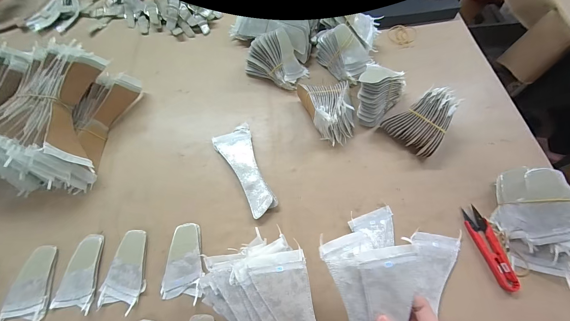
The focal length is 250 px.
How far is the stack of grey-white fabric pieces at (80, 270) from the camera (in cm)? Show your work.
Edge pixels: (96, 234), (69, 306)
True span ≈ 11.4 cm
Span in the image = √((96 − 69)² + (306 − 234)²) = 77 px
Distance from the camera = focal length × true span ÷ span in the image = 250 × 11.4 ÷ 77 = 37.0 cm
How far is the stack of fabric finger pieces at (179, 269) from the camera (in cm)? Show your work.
Edge pixels: (190, 223), (176, 297)
True span ≈ 11.1 cm
Span in the image = √((190 − 176)² + (297 − 223)²) = 75 px
Distance from the camera = focal length × true span ÷ span in the image = 250 × 11.1 ÷ 75 = 37.0 cm
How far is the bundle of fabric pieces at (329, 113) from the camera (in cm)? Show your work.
Edge pixels: (334, 84), (333, 146)
True span ≈ 11.1 cm
Span in the image = √((334 − 333)² + (146 − 84)²) = 62 px
Distance from the camera = focal length × true span ÷ span in the image = 250 × 11.1 ÷ 62 = 44.8 cm
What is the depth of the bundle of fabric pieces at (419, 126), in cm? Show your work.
Edge pixels: (447, 87), (404, 146)
True span ≈ 12.4 cm
Span in the image = √((447 − 404)² + (146 − 87)²) = 73 px
Distance from the camera = focal length × true span ÷ span in the image = 250 × 12.4 ÷ 73 = 42.5 cm
